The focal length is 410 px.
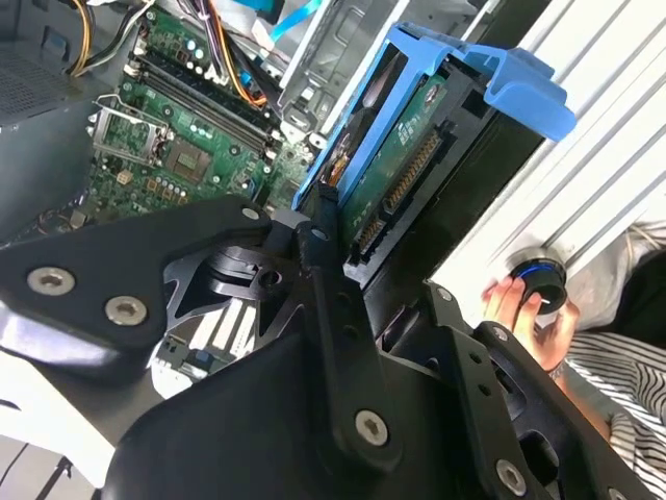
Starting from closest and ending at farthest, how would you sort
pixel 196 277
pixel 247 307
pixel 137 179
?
pixel 196 277 < pixel 137 179 < pixel 247 307

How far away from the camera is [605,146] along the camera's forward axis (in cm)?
41.5

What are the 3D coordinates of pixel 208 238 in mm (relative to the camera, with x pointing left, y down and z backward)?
(27, -2, -92)

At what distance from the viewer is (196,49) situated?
1.240ft

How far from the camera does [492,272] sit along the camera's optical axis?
500 mm

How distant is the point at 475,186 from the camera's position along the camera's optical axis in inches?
4.45

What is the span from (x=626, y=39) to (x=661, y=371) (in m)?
0.52

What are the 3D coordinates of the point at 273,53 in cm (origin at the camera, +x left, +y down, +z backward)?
(4.7, -15.7, -33.2)

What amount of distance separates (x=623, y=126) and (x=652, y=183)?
76mm

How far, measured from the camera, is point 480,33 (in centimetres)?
22.6

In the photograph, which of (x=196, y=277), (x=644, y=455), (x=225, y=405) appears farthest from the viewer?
(x=644, y=455)

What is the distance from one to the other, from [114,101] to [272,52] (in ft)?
0.59

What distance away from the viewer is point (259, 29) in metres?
0.33

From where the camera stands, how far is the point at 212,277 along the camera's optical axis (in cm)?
10.3

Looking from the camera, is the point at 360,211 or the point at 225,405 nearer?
the point at 225,405

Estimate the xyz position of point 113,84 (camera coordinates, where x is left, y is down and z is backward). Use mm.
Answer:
(219, -165, -413)

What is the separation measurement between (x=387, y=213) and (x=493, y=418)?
65mm

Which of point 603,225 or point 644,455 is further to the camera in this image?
point 644,455

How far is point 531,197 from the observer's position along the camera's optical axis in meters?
0.45

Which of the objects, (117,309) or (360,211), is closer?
(117,309)

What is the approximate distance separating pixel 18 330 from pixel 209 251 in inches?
1.58

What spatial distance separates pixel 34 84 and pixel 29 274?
376mm

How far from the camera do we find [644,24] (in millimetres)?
362
